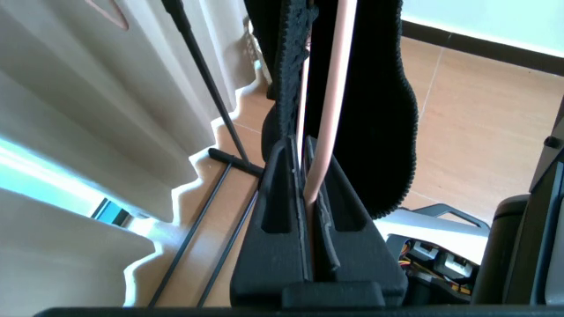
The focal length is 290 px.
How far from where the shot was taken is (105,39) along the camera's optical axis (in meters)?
0.677

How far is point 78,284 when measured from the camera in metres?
0.860

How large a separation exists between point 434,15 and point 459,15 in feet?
0.339

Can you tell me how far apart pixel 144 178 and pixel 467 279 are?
1.055 metres

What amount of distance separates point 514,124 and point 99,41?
151.7 centimetres

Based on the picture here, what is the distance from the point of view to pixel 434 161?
116.4cm

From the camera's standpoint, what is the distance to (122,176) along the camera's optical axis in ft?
2.789

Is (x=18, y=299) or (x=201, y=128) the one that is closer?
(x=18, y=299)

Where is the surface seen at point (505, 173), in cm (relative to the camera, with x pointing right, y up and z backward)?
(88.6, -5.3, -111.1)

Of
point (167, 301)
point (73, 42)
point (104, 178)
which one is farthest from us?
point (167, 301)

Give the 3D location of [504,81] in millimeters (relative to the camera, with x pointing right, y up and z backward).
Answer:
(1026, 357, -1291)

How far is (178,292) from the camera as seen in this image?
1.051 meters

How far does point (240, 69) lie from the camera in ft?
4.194

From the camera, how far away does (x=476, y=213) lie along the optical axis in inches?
41.66

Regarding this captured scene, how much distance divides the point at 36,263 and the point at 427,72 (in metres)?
1.627

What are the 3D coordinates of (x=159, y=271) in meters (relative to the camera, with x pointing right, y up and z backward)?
(-0.460, -0.430, -1.091)

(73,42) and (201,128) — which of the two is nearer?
(73,42)

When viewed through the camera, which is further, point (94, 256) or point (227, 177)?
point (227, 177)

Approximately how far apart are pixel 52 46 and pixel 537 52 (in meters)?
1.725

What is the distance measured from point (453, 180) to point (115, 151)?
1208mm

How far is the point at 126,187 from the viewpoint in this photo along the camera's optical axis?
0.859 metres

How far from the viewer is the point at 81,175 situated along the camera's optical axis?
2.260 feet

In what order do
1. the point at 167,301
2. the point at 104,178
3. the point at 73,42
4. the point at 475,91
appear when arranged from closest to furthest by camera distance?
the point at 73,42, the point at 104,178, the point at 167,301, the point at 475,91
